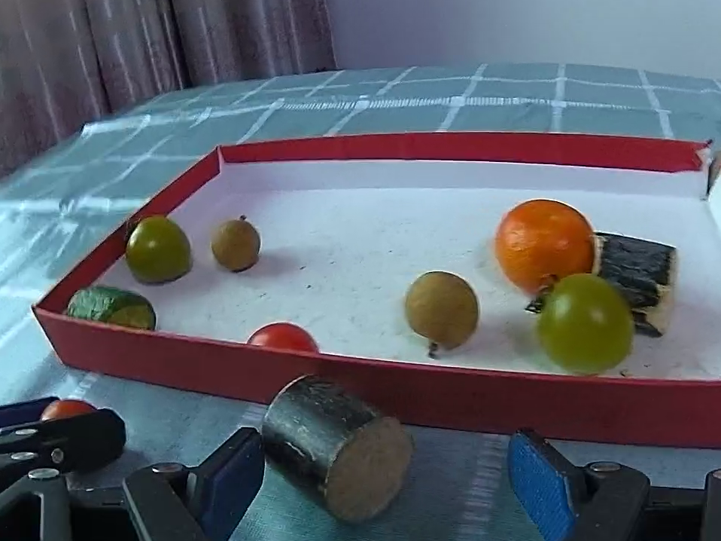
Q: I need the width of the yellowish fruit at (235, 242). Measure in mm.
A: The yellowish fruit at (235, 242): about 26 mm.
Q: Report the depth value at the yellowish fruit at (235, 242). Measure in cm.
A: I'd say 28 cm.
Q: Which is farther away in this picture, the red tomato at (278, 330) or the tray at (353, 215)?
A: The tray.
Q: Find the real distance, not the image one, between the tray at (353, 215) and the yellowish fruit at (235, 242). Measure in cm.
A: That's roughly 7 cm.
